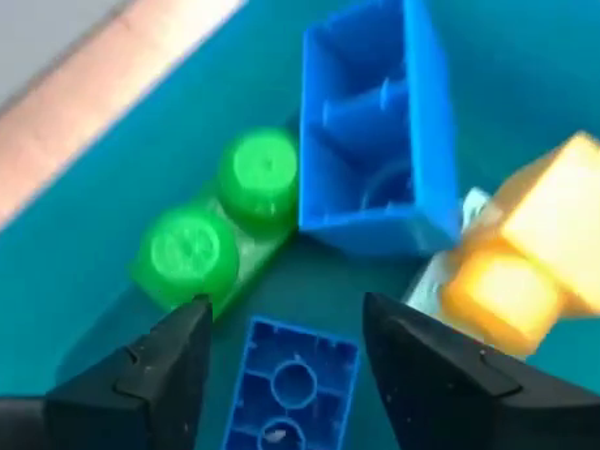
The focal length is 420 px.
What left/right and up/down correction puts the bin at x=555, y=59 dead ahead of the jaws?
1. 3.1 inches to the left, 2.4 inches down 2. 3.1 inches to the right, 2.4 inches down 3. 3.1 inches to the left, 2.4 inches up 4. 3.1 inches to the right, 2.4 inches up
4
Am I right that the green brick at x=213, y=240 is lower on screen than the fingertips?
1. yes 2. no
2
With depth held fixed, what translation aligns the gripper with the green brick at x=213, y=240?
0.8 inches to the left, 0.5 inches up.
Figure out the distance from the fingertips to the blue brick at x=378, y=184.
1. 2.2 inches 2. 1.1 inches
1
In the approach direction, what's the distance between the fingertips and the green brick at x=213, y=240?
0.6 inches.
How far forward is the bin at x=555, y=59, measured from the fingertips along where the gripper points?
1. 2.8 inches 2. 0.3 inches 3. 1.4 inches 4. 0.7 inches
3
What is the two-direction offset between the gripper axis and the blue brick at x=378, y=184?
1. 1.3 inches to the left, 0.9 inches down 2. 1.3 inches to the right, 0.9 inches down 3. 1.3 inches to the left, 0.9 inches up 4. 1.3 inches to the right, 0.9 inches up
4
